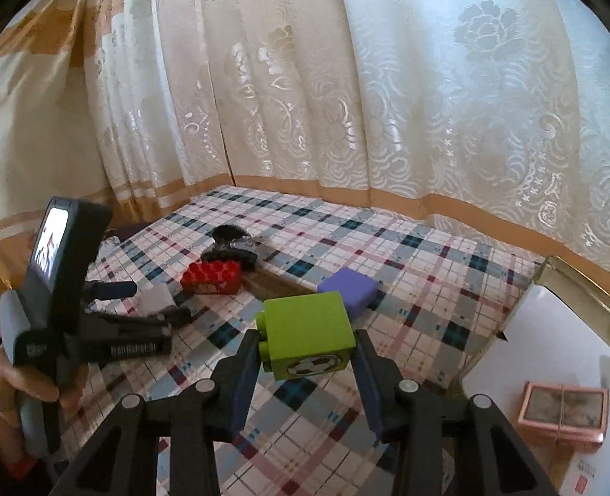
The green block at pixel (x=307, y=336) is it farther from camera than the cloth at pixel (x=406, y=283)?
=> no
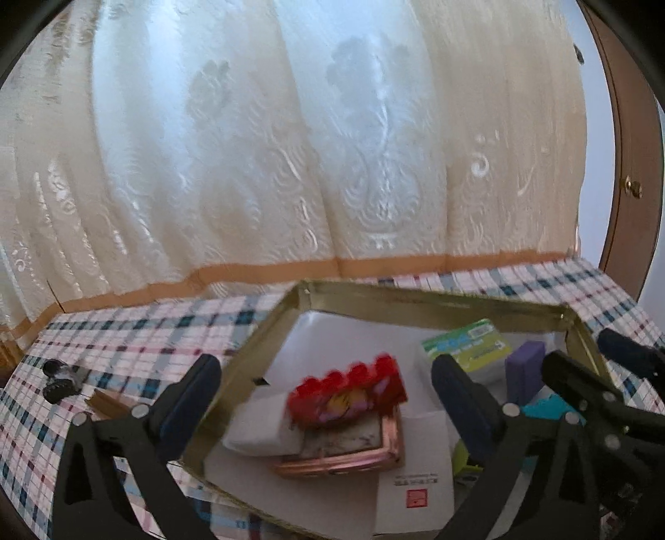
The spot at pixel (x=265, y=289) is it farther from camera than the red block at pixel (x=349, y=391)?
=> yes
